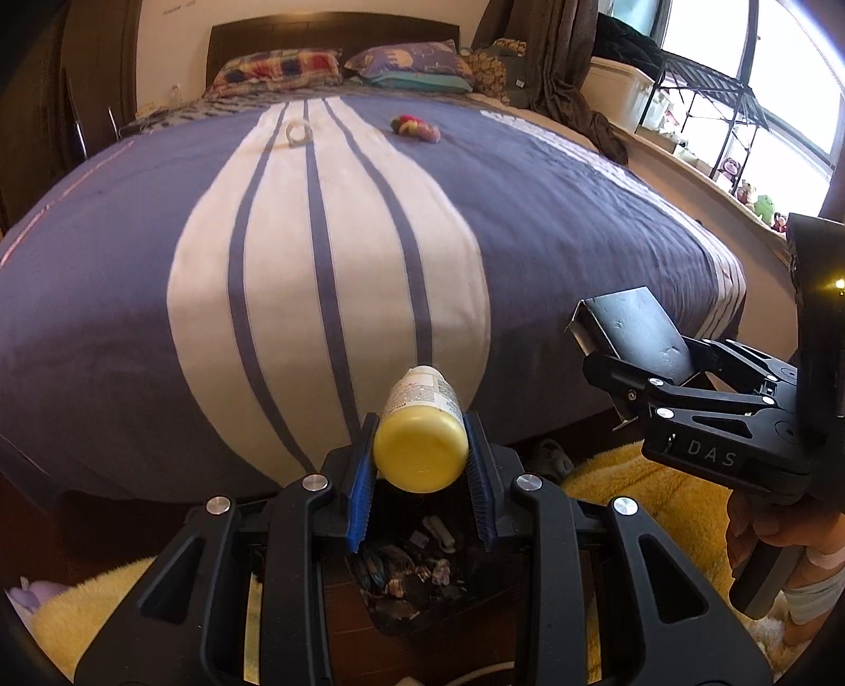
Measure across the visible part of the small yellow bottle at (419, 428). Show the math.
True size: about 2.8 cm
Opposite edges: (380, 418), (468, 442)
Size in the image = sqrt((468 - 380)^2 + (442 - 418)^2) = 91 px
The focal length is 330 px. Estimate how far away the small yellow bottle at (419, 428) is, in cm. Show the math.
Depth = focal length * true size / size in the image = 330 * 2.8 / 91 = 10.2 cm
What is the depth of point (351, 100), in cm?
69.7
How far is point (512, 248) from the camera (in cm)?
22.1
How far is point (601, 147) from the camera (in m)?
0.99
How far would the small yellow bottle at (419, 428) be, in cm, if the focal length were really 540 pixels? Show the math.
Depth = focal length * true size / size in the image = 540 * 2.8 / 91 = 16.6 cm
